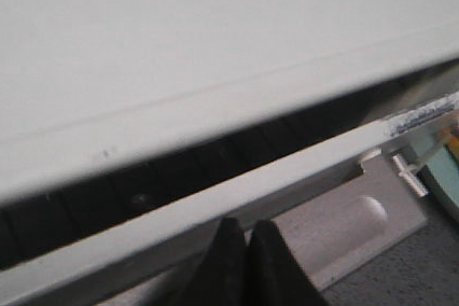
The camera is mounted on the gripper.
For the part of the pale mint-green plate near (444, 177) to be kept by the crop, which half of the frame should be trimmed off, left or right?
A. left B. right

A. left

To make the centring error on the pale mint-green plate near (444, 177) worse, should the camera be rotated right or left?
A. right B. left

B. left

